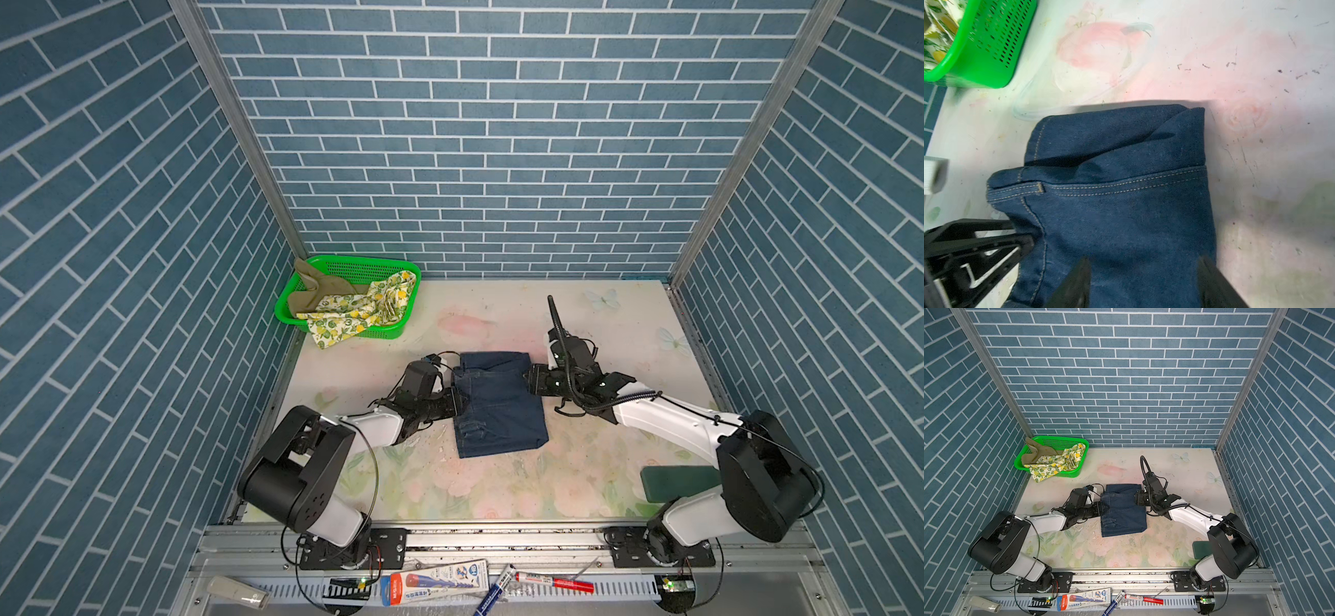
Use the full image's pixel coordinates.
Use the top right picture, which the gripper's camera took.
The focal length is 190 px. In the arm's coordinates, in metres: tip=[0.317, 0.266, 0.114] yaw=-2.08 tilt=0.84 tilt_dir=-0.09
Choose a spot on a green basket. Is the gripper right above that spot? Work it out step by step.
Green basket: at (989, 39)
Where the gripper would land: (1173, 243)
Gap right in the picture: about -0.284 m
Gap up in the picture: about 0.278 m
Picture right, in the arm's axes = (cos(yaw), sin(yaw)) = (cos(-2.08), sin(-2.08)) = (-0.487, -0.873)
Picture up, in the arm's axes = (-sin(yaw), cos(yaw)) = (0.873, -0.487)
Move = gap right * picture right + gap up * picture up = -0.284 * (-0.487, -0.873) + 0.278 * (0.873, -0.487) = (0.381, 0.113) m
Target = tip + move = (0.317, 0.266) + (0.381, 0.113) = (0.698, 0.379) m
Distance to move = sqrt(0.381^2 + 0.113^2) = 0.397 m
Lined up (within 0.02 m)? 0.397 >= 0.02, so no
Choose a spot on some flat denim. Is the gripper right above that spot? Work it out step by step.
Flat denim: at (1115, 184)
Where the gripper would land: (1173, 243)
Gap right in the picture: about -0.043 m
Gap up in the picture: about 0.045 m
Picture right, in the arm's axes = (cos(yaw), sin(yaw)) = (cos(-2.08), sin(-2.08)) = (-0.487, -0.873)
Picture up, in the arm's axes = (-sin(yaw), cos(yaw)) = (0.873, -0.487)
Move = gap right * picture right + gap up * picture up = -0.043 * (-0.487, -0.873) + 0.045 * (0.873, -0.487) = (0.060, 0.016) m
Target = tip + move = (0.317, 0.266) + (0.060, 0.016) = (0.377, 0.282) m
Distance to move = sqrt(0.060^2 + 0.016^2) = 0.062 m
Lined up (within 0.02 m)? 0.062 >= 0.02, so no
